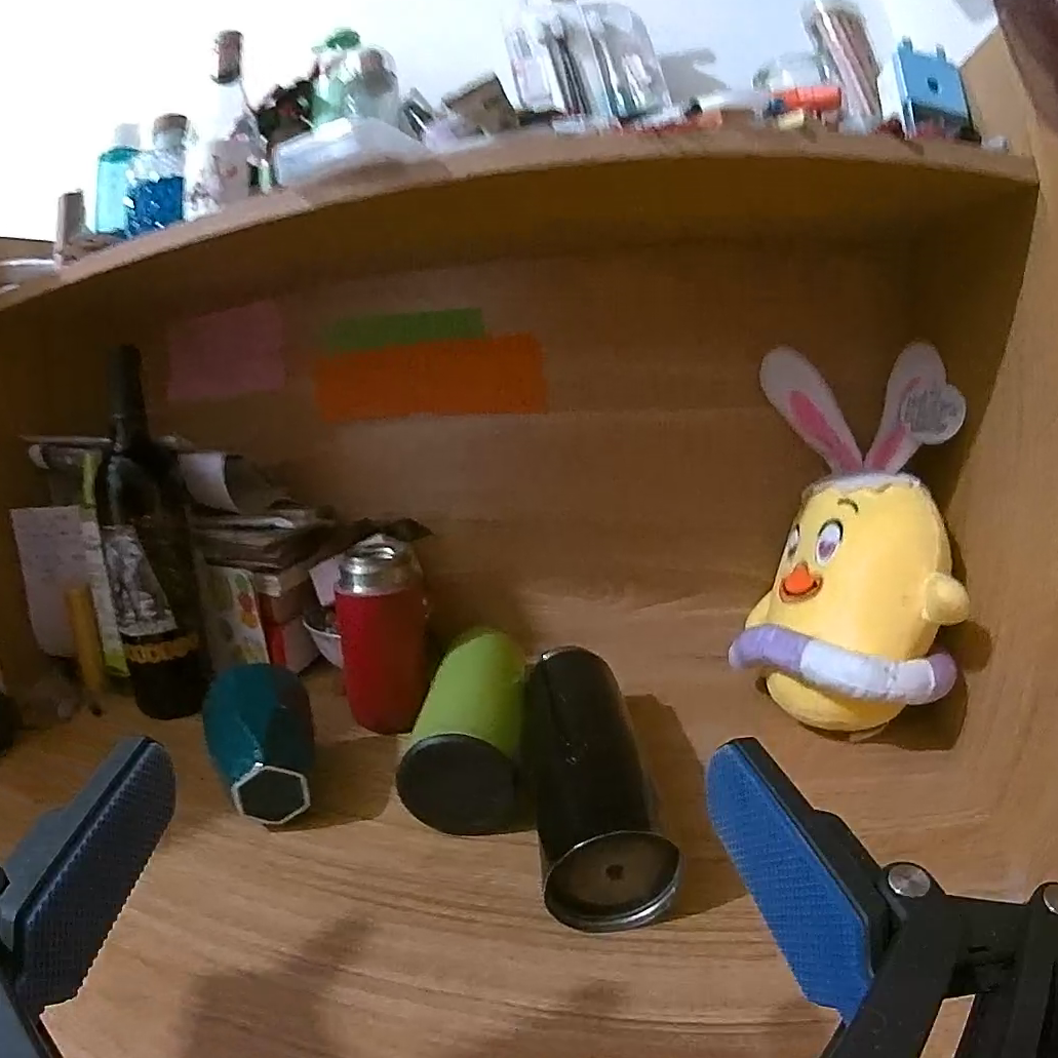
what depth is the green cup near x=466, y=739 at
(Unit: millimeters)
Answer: Maybe 316 mm.
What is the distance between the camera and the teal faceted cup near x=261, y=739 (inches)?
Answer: Estimated at 13.4 in.
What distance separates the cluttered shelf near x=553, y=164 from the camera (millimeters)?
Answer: 255 mm from the camera.
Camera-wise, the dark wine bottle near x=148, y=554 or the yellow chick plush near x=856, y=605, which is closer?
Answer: That would be the yellow chick plush.
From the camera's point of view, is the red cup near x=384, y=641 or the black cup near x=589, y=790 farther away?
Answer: The red cup, I'd say.
